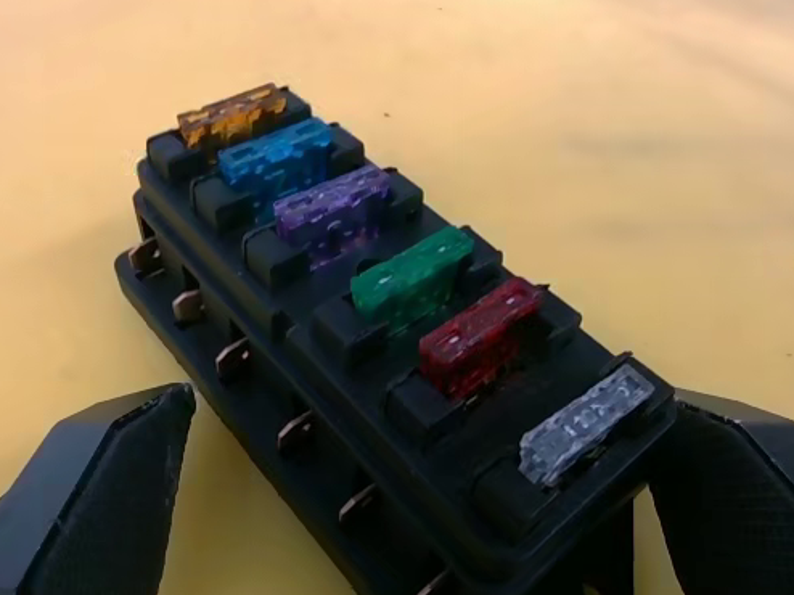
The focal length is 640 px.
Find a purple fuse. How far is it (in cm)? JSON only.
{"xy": [331, 217], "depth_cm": 9.8}
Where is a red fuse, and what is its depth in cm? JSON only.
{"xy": [465, 354], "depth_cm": 7.9}
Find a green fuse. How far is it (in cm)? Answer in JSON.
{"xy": [404, 290], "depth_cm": 8.7}
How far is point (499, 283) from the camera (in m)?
0.094
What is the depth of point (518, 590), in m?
0.073
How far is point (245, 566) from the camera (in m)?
0.094
